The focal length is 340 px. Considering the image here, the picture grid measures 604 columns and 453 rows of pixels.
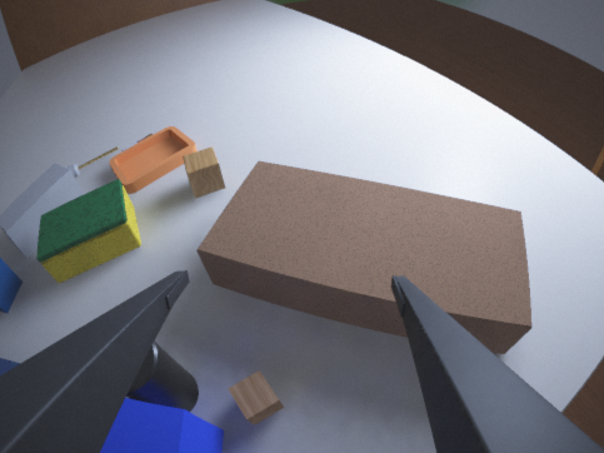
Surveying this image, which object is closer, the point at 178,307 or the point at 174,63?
the point at 178,307

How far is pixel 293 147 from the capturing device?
14.27 inches

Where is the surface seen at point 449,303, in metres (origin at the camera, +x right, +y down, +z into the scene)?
(0.083, 0.045, 0.179)

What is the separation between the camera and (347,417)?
181 mm

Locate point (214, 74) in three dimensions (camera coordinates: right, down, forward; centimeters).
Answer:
(-15.1, -25.4, 52.5)

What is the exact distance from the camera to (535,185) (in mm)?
297

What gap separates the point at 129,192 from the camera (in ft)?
1.078

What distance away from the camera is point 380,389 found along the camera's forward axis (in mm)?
191

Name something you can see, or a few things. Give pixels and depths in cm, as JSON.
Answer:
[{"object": "tray", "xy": [150, 155], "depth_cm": 36.9}, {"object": "sponge", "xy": [88, 232], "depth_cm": 24.4}, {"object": "cylinder", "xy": [164, 382], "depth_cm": 15.4}, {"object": "block", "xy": [255, 398], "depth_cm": 17.4}, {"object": "box", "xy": [368, 240], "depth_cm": 21.5}]

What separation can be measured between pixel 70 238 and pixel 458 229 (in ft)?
0.985

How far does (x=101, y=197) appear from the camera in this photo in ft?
0.894

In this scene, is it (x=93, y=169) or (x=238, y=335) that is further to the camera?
(x=93, y=169)

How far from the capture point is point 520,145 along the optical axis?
345 millimetres

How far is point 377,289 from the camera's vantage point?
191 mm

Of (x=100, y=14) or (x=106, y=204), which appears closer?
(x=106, y=204)

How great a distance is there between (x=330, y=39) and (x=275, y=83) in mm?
233

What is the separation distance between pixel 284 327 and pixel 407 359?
0.084 meters

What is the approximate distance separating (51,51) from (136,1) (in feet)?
1.184
